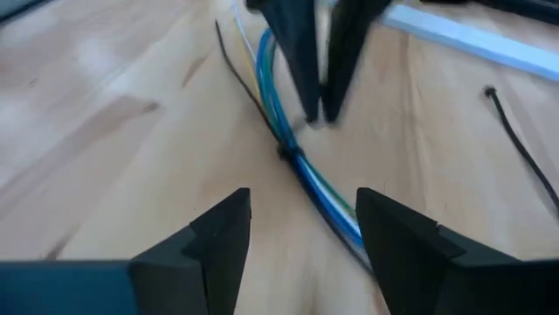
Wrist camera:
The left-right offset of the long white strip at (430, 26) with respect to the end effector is 169 mm right.
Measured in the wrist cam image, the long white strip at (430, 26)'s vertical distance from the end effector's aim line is 82 mm up.
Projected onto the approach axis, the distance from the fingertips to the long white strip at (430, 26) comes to 274 mm.
